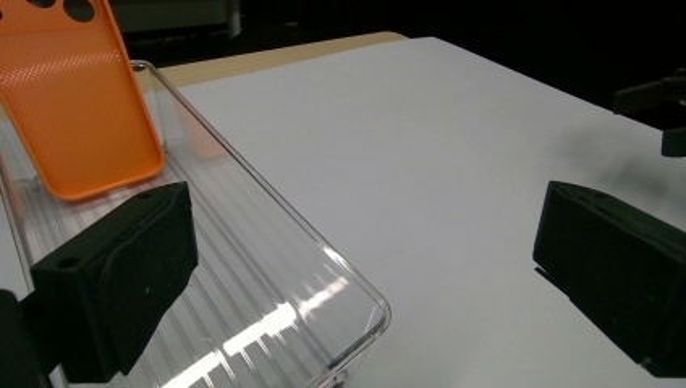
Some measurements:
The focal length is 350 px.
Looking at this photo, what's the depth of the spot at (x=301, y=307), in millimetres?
I'd say 208 millimetres.
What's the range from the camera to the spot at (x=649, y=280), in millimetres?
Its depth is about 63 millimetres.
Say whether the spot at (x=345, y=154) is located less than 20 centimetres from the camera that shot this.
no
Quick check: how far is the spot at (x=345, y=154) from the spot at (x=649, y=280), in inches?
Best guess: 11.0 inches.
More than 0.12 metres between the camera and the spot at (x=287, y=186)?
yes
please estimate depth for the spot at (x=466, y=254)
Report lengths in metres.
Depth: 0.260 metres.
